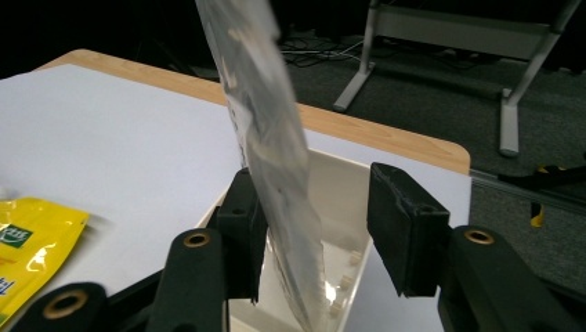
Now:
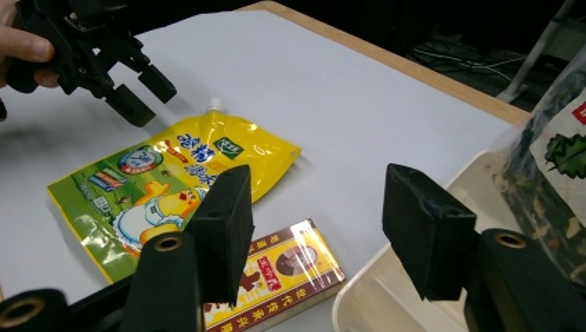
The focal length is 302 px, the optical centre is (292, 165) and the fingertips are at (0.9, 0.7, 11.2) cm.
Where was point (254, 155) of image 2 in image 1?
[43, 235]
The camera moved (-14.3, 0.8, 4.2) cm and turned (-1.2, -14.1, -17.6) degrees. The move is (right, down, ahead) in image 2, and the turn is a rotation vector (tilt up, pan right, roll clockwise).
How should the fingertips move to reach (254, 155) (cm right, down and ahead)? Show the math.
Match in image 1: (43, 235)
Lens distortion: small
Without the rotation = (43, 235) rotated by (1.2, 14.1, 17.6) degrees = (141, 162)
Disparity in x = 141 - 254 = -113 px
Pixels from centre = 141 - 292 = -151 px
Depth = (focal length * move right - pixels from centre * move ahead) / disparity = (302 * (-14.3) - (-151) * 4.2) / (-113) = (-4318.6 - (-634.2)) / (-113) = -3684.4 / (-113) = 32.6 cm
Right of the camera = (x - centre x) * depth / focal length = (254 - 292) * 32.6 / 302 = -4.1 cm
Down from the camera = (y - centre y) * depth / focal length = (155 - 165) * 32.6 / 302 = -1.1 cm
Offset = (right, down, depth) - fingertips = (-4.1, -1.1, 32.6) - (0.9, 0.7, 11.2) = (-5.0, -1.8, 21.4) cm
Is that point where the fingertips would close? no
